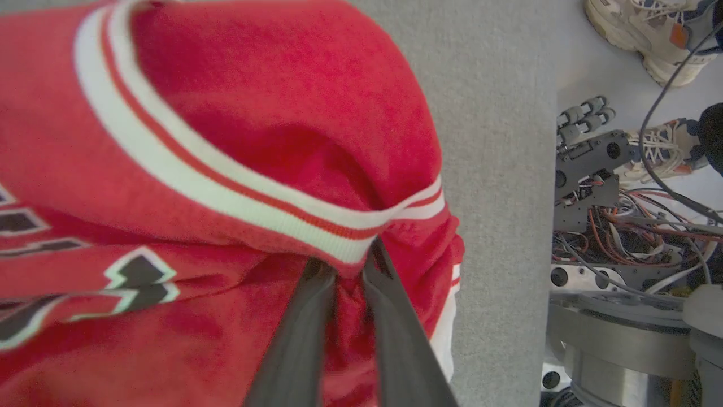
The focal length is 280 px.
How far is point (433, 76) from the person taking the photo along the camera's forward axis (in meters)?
0.152

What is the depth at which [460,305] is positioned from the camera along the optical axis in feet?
0.505

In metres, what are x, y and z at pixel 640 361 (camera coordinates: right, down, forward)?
(0.277, 0.161, 0.255)

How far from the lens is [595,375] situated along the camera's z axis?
281mm

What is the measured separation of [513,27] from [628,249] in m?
0.486

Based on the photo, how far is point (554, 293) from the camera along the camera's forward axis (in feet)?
1.220

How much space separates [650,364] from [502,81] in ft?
1.041

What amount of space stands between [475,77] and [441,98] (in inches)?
1.03

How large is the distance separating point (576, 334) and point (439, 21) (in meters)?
0.361

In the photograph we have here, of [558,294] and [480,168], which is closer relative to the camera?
[480,168]

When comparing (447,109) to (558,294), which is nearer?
(447,109)

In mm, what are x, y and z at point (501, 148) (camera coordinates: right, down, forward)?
(83, -28, 161)

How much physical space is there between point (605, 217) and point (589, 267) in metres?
0.116

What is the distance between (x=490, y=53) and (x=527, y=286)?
0.144 m

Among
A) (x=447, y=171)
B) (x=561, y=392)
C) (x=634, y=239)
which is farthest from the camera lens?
(x=634, y=239)

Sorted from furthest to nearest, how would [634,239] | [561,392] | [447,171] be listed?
[634,239]
[561,392]
[447,171]

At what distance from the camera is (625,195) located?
1.470ft

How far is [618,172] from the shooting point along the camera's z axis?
426 millimetres

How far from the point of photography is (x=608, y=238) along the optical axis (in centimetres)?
43.8

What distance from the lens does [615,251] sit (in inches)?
16.93

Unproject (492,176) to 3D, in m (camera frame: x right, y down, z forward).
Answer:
(0.077, -0.012, 0.160)

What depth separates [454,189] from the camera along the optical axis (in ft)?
0.492

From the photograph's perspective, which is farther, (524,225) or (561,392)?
(561,392)
